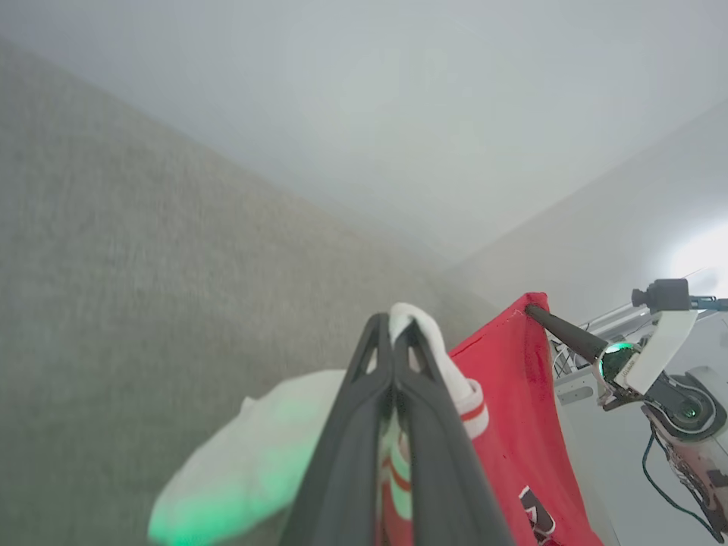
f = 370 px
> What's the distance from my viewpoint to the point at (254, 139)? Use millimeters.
422
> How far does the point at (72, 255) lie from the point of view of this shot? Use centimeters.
18.0
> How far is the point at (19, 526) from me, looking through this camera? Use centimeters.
12.1
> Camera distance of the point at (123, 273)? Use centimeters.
19.3
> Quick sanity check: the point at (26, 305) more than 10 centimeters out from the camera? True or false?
True.
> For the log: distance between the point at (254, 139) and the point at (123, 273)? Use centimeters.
27.5
